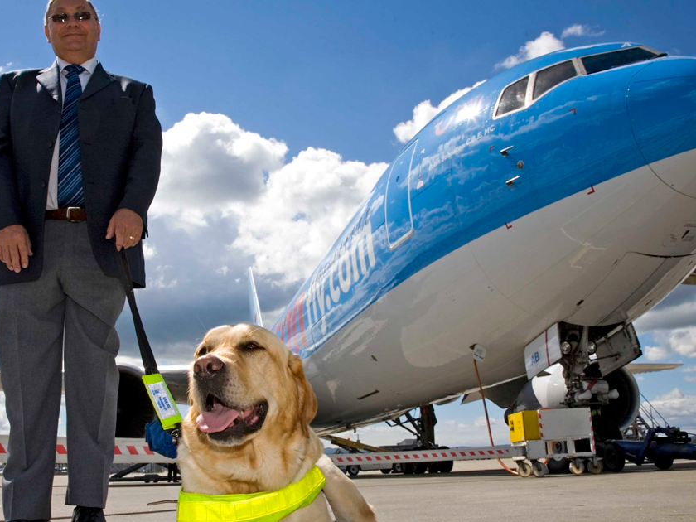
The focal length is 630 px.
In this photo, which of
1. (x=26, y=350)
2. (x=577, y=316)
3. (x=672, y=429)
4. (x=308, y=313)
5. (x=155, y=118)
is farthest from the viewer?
(x=308, y=313)

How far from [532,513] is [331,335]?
15.1 feet

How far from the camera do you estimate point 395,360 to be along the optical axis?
20.6 feet

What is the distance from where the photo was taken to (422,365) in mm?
6110

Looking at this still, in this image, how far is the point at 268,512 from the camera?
1581 mm

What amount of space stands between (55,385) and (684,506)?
2574 millimetres

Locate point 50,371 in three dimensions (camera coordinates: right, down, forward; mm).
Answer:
(-979, 365, 2035)

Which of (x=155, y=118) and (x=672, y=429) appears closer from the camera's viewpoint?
(x=155, y=118)

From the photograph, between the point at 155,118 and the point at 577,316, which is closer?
the point at 155,118

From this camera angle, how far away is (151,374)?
1839 millimetres

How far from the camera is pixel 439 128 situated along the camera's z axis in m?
5.64

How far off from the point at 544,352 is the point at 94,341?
13.2 ft

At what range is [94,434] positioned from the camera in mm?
2032

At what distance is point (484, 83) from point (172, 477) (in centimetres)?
812

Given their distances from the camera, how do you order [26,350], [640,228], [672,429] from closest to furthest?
[26,350] → [640,228] → [672,429]

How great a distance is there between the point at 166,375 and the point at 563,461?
608 centimetres

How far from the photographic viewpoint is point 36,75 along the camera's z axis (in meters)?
2.25

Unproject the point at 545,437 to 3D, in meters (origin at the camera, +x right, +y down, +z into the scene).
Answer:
(1.67, 1.50, 5.42)

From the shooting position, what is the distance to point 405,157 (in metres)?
6.15

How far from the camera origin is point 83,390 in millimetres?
2046

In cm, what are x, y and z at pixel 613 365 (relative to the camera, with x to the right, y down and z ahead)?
(231, 91, 561)

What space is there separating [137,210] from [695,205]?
3.64m

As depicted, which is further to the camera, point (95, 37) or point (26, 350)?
point (95, 37)
